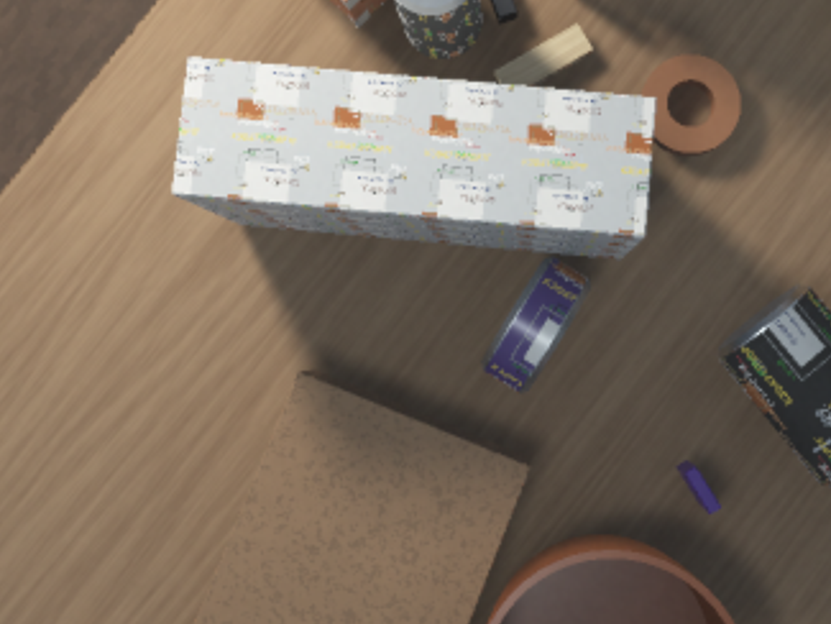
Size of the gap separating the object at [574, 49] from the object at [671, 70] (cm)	4.2
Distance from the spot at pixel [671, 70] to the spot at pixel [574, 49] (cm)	6.6
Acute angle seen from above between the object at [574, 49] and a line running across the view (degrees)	30
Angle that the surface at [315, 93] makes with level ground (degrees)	0
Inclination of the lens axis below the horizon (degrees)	86
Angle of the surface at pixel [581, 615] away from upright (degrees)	90
